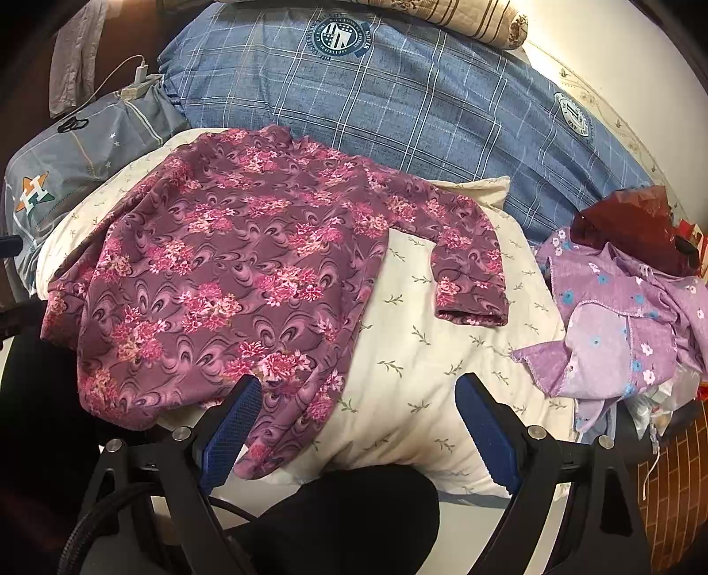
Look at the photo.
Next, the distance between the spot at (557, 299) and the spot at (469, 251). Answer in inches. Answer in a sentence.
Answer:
The distance from the spot at (557, 299) to the spot at (469, 251) is 8.7 in.
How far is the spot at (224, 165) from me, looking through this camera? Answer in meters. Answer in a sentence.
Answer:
From the lens, the spot at (224, 165) is about 0.468 m away.
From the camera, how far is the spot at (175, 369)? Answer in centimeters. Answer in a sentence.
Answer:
Seen from the camera, the spot at (175, 369) lies at a depth of 22.5 cm.
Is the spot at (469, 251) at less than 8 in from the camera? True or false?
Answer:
False
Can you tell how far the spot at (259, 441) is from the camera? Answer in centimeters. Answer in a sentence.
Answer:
The spot at (259, 441) has a depth from the camera of 22.3 cm.
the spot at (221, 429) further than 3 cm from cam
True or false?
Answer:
True
